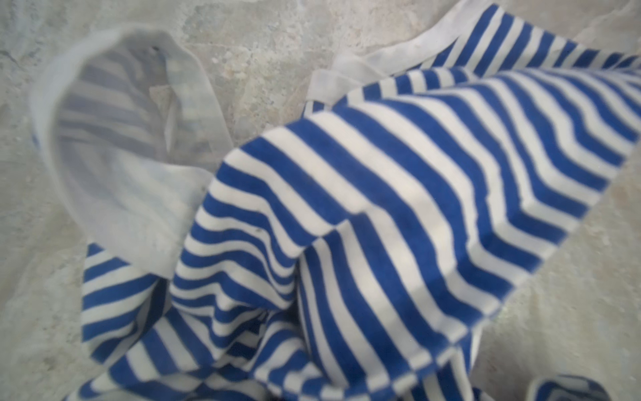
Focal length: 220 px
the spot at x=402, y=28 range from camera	11.6 centimeters
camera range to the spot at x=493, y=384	9.9 centimeters
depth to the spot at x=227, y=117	11.2 centimeters
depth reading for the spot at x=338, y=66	11.2 centimeters
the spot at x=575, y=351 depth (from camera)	10.0 centimeters
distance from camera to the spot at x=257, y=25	11.7 centimeters
